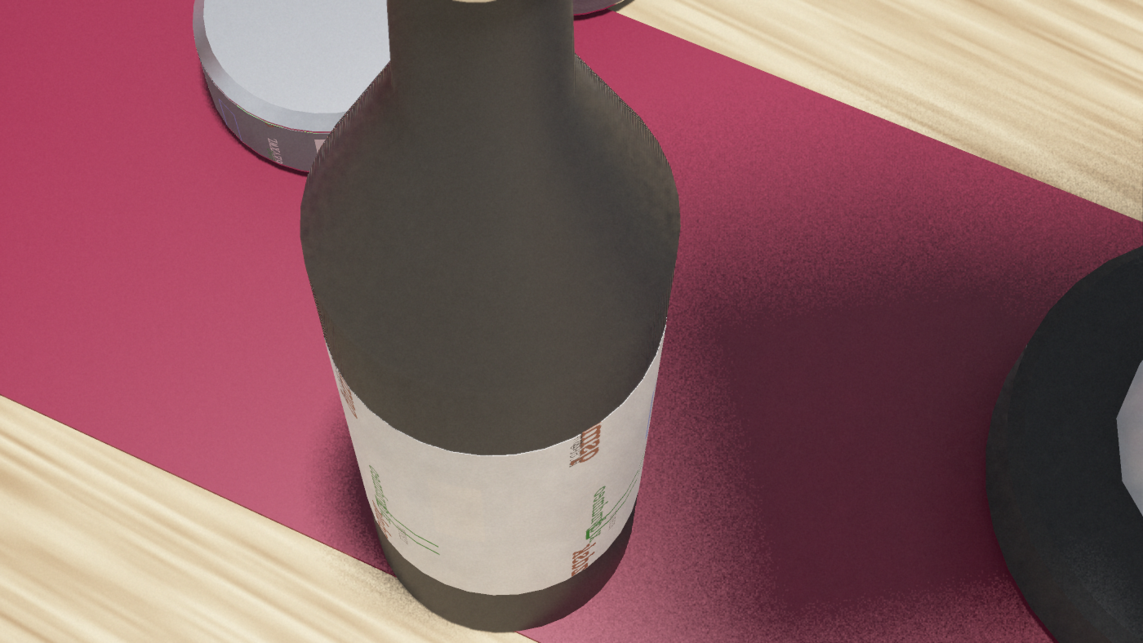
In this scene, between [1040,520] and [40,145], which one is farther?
[40,145]

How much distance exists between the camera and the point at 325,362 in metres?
0.549

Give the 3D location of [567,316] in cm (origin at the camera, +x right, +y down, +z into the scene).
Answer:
(-0.1, -0.1, 33.7)

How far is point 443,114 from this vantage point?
0.297m

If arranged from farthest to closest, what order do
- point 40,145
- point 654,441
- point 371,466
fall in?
point 40,145 > point 654,441 > point 371,466

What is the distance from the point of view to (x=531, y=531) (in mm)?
431

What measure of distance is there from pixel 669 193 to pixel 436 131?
69mm

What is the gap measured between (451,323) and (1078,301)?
0.830ft

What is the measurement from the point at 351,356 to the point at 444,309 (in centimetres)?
3.6

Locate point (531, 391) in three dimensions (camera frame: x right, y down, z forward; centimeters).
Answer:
(-0.8, 1.3, 34.8)

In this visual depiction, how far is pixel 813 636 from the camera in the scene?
1.697 feet

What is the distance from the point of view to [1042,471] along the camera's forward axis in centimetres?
50.2

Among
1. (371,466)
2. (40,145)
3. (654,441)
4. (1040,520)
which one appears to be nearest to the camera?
(371,466)

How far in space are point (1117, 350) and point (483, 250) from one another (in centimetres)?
26.1

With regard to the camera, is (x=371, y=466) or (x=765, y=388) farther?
(x=765, y=388)

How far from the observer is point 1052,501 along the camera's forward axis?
49.8 centimetres

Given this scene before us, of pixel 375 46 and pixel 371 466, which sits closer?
pixel 371 466

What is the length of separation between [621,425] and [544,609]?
0.391 feet

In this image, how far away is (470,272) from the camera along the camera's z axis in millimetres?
325

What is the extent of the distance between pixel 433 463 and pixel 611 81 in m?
0.232

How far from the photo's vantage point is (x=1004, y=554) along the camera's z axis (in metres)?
0.522

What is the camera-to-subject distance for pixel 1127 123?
1.934 feet

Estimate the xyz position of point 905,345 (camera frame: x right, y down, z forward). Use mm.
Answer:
(102, 7, 554)
